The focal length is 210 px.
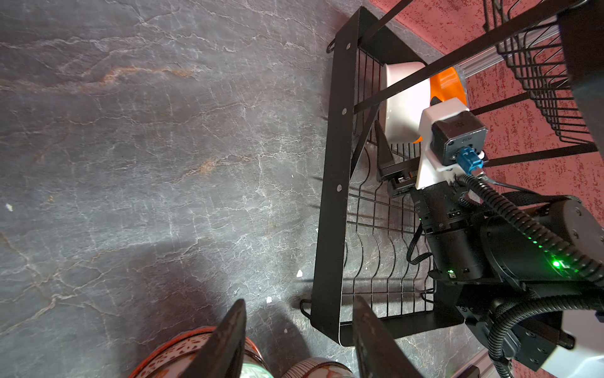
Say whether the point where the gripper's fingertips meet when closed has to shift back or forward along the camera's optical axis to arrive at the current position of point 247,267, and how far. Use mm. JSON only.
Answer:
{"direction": "forward", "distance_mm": 152}

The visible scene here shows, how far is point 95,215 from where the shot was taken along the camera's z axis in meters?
0.18

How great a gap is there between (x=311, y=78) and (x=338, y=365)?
348 millimetres

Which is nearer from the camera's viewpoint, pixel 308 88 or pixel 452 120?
pixel 452 120

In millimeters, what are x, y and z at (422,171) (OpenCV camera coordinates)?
(136, -17, 234)

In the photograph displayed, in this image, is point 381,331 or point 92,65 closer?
point 381,331

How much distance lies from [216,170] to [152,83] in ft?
0.34

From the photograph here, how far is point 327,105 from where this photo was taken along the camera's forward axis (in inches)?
13.38

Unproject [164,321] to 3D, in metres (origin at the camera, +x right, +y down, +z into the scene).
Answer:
(-0.127, 0.118, 0.200)

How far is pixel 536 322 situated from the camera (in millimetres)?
204

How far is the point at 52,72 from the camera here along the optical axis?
0.18 metres

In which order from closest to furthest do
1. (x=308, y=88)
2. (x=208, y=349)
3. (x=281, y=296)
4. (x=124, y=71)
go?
(x=208, y=349) → (x=124, y=71) → (x=281, y=296) → (x=308, y=88)

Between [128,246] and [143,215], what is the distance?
28 mm

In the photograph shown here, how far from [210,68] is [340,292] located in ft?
0.90

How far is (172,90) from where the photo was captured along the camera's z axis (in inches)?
8.94

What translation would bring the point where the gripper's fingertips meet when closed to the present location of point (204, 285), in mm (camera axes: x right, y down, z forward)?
(-98, 45, 127)

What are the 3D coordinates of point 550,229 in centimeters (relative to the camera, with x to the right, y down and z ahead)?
(19.4, 3.0, 16.4)

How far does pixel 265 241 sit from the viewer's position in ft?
0.86

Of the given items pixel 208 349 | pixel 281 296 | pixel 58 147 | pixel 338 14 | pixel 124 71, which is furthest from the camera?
pixel 338 14

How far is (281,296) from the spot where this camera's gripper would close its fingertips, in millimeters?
187

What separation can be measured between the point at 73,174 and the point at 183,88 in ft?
0.41

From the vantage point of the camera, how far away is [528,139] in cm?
56.7

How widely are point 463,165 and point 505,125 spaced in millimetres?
621

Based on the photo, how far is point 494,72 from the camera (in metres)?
0.63

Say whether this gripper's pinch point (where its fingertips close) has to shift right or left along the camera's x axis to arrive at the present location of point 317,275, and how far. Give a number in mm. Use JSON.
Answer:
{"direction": "right", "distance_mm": 22}

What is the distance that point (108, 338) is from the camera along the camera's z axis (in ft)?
0.59

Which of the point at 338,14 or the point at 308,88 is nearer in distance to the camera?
the point at 308,88
